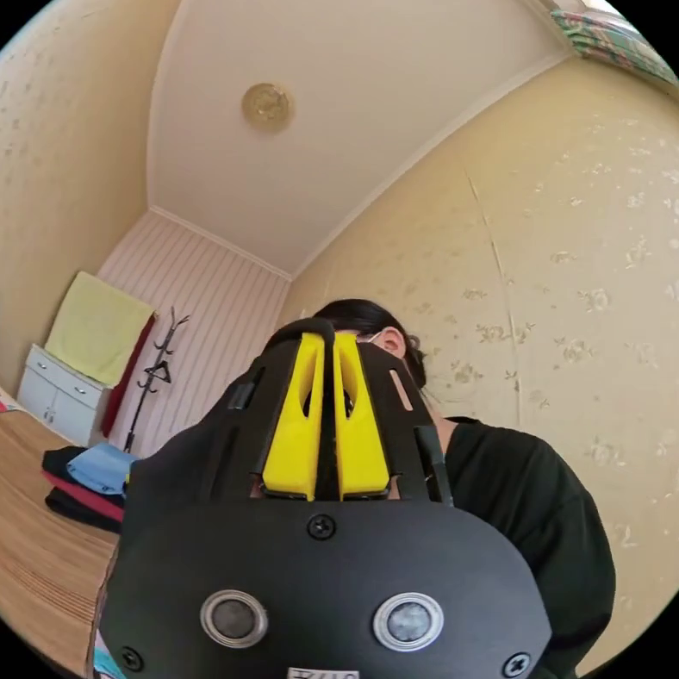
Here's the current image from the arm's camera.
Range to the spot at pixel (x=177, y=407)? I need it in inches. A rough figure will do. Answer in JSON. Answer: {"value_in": 101}
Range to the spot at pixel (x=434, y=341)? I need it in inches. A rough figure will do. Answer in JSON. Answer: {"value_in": 38}
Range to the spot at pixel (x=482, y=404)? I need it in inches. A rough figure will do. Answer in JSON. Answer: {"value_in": 27}
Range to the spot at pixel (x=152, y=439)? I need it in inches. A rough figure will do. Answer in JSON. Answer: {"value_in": 90}
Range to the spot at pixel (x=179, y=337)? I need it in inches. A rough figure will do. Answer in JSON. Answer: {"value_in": 110}
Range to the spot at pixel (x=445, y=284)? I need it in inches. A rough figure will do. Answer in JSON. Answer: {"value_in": 41}
